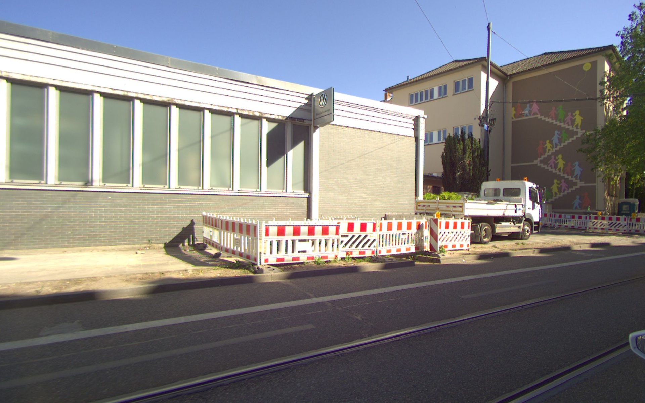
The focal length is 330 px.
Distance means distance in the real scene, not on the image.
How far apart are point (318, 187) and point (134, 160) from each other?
656 centimetres

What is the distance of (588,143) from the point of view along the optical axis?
91.3ft

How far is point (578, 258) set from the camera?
956cm

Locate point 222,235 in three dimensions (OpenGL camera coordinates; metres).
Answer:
(-2.78, -0.82, -8.99)

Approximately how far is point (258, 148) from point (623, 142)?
26.3 meters

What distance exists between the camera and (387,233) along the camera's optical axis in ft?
38.8

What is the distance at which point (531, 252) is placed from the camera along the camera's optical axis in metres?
10.9

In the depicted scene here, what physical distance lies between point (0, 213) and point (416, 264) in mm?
10951

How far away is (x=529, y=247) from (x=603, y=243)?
448 centimetres

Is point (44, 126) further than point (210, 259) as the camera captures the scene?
Yes

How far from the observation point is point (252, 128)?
1213 centimetres

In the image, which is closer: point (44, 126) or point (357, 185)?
point (44, 126)

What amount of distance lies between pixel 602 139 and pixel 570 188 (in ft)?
18.7

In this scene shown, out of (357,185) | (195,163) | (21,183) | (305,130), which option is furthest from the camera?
(357,185)

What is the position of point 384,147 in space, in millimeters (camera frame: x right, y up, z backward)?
(2745, 2476, -15243)

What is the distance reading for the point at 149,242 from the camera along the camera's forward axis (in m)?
10.5

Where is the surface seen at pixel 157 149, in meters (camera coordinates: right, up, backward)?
(-5.38, 1.67, -10.63)

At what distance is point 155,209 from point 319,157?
631cm

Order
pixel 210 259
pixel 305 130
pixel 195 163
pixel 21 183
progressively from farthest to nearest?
1. pixel 305 130
2. pixel 195 163
3. pixel 21 183
4. pixel 210 259

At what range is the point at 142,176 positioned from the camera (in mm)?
10428

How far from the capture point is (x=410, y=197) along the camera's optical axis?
16.1 meters

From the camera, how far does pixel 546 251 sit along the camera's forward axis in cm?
1116

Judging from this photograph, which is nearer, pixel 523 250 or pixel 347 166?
pixel 523 250
